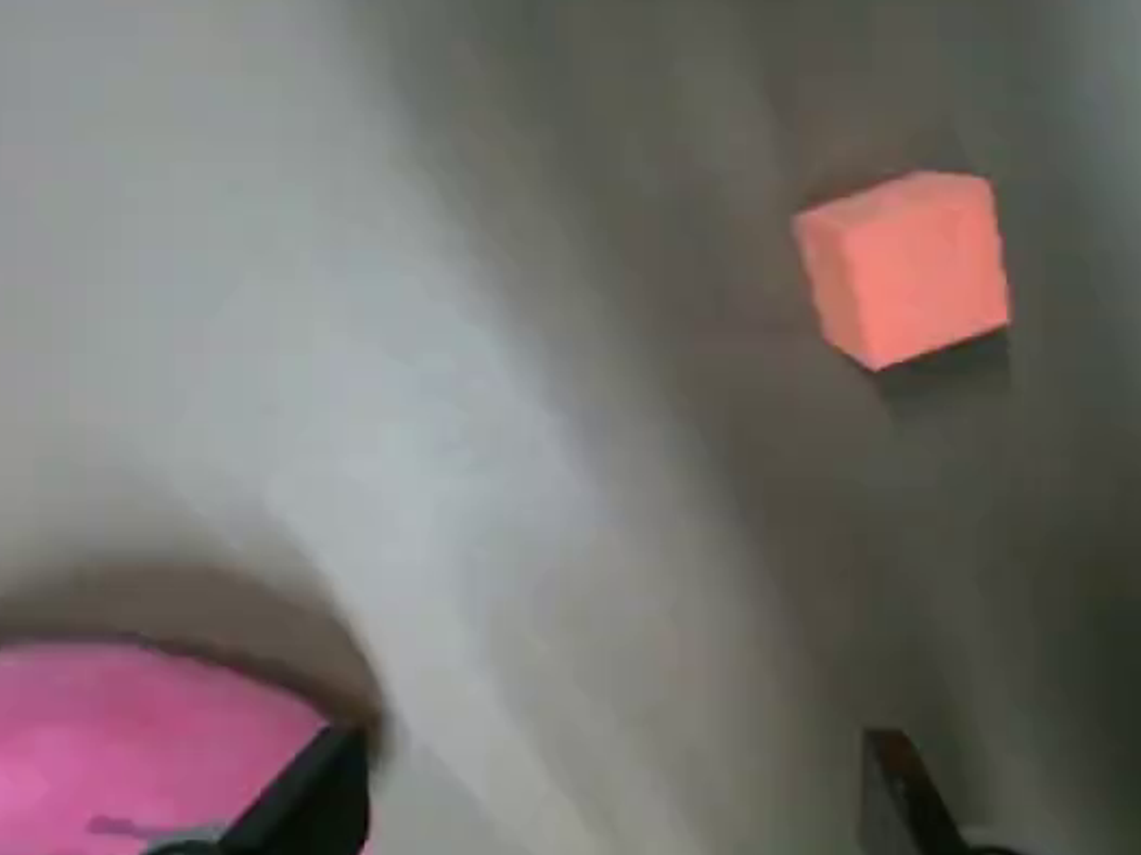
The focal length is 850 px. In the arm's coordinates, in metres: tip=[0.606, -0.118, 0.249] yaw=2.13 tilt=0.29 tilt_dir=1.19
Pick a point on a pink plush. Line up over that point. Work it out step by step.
Pink plush: pixel (129, 762)
Where the gripper would land: (560, 393)
Gap right in the picture ≈ -0.171 m
Gap up in the picture ≈ -0.108 m
Picture right, in the arm's axes = (cos(yaw), sin(yaw)) = (cos(2.13), sin(2.13)) = (-0.531, 0.848)
Picture up, in the arm's axes = (-sin(yaw), cos(yaw)) = (-0.848, -0.531)
Move = gap right × picture right + gap up × picture up = -0.171 × (-0.531, 0.848) + (-0.108) × (-0.848, -0.531) = (0.182, -0.088) m
Goal = tip + move = (0.606, -0.118) + (0.182, -0.088) = (0.788, -0.206) m
Distance to move = √(0.182² + (-0.088)²) = 0.202 m
Lined up already (within 0.02 m)? 0.202 ≥ 0.02, so no
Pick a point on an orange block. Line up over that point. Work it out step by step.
Orange block: pixel (903, 268)
Where the gripper would land: (560, 393)
Gap right in the picture ≈ 0.136 m
Gap up in the picture ≈ 0.060 m
Picture right, in the arm's axes = (cos(yaw), sin(yaw)) = (cos(2.13), sin(2.13)) = (-0.531, 0.848)
Picture up, in the arm's axes = (-sin(yaw), cos(yaw)) = (-0.848, -0.531)
Move = gap right × picture right + gap up × picture up = 0.136 × (-0.531, 0.848) + 0.060 × (-0.848, -0.531) = (-0.123, 0.083) m
Goal = tip + move = (0.606, -0.118) + (-0.123, 0.083) = (0.483, -0.035) m
Distance to move = √((-0.123)² + 0.083²) = 0.148 m
Lined up already (within 0.02 m)? 0.148 ≥ 0.02, so no
